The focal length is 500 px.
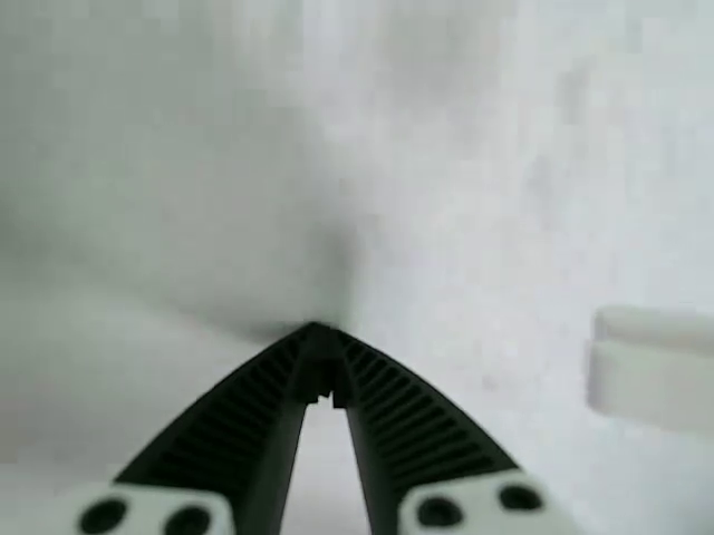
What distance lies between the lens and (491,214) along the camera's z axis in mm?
115

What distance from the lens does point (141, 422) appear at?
14.5 cm

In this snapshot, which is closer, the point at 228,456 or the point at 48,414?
the point at 228,456

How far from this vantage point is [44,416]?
142 millimetres

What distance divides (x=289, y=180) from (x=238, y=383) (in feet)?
0.14

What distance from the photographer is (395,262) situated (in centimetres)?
12.1

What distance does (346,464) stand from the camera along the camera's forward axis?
0.520ft

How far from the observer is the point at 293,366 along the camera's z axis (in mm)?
109

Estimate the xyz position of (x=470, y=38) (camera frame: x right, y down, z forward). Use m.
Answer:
(0.021, -0.043, 0.094)

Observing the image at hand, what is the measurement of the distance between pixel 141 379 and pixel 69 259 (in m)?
0.04

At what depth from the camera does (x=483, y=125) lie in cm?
10.3

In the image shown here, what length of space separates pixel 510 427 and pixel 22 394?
0.455 ft

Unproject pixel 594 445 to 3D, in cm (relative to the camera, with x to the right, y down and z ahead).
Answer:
(7.5, 5.6, 16.0)

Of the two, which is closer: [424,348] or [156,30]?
[156,30]

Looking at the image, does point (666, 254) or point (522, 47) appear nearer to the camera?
point (522, 47)

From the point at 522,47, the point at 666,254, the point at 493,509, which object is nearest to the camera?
the point at 493,509

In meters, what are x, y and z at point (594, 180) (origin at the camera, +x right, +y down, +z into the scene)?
(0.052, -0.019, 0.111)

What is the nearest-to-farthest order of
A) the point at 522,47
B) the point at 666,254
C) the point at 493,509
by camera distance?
the point at 493,509 < the point at 522,47 < the point at 666,254

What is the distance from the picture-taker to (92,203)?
0.11 m

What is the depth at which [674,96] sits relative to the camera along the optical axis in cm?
10.1

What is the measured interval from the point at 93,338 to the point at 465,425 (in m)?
0.09

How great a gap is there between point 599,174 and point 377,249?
0.05 meters

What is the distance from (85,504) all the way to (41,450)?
9.5 cm
